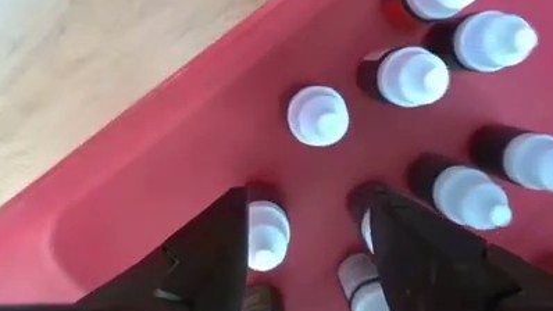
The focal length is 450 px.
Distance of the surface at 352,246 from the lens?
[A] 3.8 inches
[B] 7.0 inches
B
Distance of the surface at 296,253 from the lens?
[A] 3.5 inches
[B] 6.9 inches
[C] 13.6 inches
B
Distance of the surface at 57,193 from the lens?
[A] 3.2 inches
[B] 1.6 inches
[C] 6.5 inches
C
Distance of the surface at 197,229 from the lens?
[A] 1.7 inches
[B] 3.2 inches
B
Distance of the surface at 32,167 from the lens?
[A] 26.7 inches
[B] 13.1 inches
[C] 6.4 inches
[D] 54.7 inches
C
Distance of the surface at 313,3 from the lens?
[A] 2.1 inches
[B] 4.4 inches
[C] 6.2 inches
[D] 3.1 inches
C
